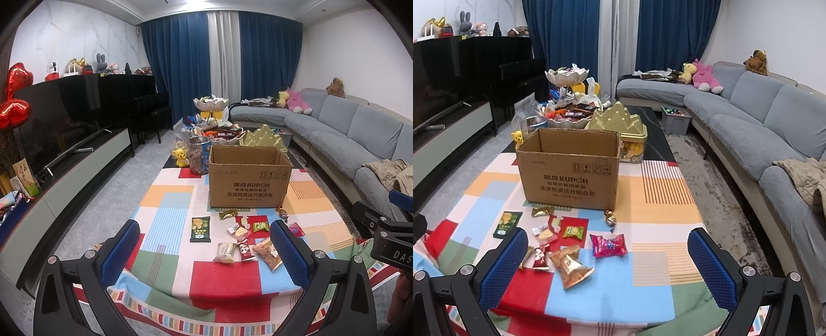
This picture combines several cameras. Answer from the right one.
estimated depth of the spot at 556,59 ... 237.5 cm.
the open cardboard box @ 570,182 to the gold tin @ 621,125 dist ... 27.2 cm.
farther from camera (the orange crinkled bag @ 570,269 vs the dark green packet @ 506,224) ... The dark green packet.
farther object (the pink packet @ 608,244 | the open cardboard box @ 570,182) ... The open cardboard box.
the small green sweet @ 573,232 camera depth ... 38.6 cm.
closer to viewer the grey sofa @ 764,129 vs the gold tin @ 621,125 ... The gold tin.
the spot at 640,90 depth (from camera) ... 194.6 cm.
camera-to-spot at 762,80 distance ... 137.5 cm.
